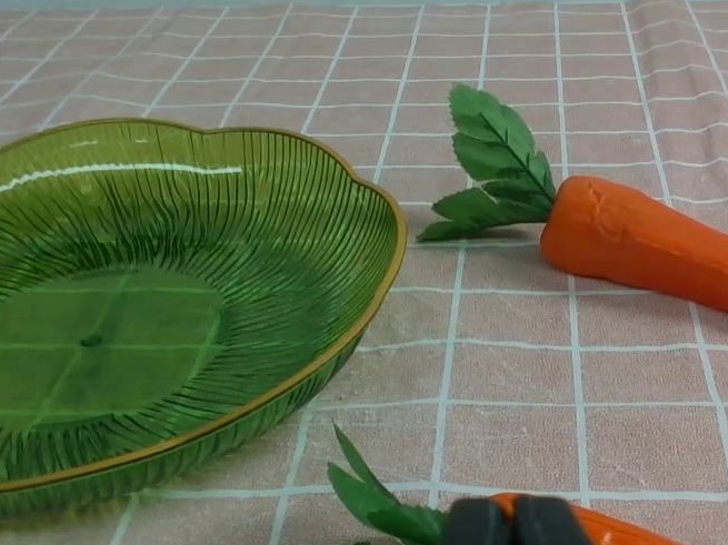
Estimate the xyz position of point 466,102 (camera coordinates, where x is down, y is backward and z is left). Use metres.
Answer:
(-0.073, -0.435, -0.044)

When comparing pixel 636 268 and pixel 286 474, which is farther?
pixel 636 268

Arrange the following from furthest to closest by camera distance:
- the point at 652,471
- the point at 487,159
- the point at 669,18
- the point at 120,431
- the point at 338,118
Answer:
the point at 669,18, the point at 338,118, the point at 487,159, the point at 120,431, the point at 652,471

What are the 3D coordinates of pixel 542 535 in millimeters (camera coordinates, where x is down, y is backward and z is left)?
(27, -101, -18)

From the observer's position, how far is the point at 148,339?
412 millimetres

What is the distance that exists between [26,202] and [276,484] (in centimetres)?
20.2

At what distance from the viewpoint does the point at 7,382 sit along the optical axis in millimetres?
395

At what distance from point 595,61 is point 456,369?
32.6 cm

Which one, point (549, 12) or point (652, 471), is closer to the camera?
point (652, 471)

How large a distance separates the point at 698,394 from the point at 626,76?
1.015 ft

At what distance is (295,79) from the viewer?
63.9cm

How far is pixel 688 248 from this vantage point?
1.270 ft

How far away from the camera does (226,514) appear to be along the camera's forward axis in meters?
0.32

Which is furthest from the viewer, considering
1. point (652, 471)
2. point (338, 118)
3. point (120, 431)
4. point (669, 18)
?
point (669, 18)

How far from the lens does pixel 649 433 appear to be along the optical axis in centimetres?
33.3

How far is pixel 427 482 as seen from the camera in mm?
325

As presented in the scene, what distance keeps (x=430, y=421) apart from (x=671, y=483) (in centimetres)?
8.5

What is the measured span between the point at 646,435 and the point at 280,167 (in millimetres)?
214

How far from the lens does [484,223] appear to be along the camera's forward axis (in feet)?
1.47

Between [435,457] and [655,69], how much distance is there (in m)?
0.37

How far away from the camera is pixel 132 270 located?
0.46 m

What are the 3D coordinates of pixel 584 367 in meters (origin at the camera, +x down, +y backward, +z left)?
(0.036, -0.369, -0.082)
